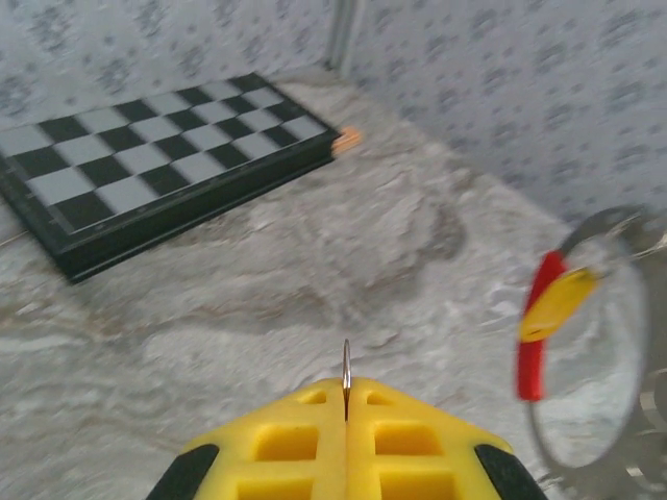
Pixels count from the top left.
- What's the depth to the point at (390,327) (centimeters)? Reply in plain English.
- The point at (390,327) appears at a camera distance of 40.6 cm.
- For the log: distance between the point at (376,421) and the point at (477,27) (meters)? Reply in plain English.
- The segment joining the point at (376,421) and the point at (477,27) has a length of 0.713 m.
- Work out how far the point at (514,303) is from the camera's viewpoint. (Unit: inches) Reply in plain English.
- Seen from the camera, the point at (514,303) lies at a depth of 18.5 in.
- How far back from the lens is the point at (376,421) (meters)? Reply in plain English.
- The point at (376,421) sits 0.071 m from the camera.
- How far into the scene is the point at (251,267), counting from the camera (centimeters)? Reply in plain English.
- The estimated depth of the point at (251,267) from the camera is 41.4 cm.
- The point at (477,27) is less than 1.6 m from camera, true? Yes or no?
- yes
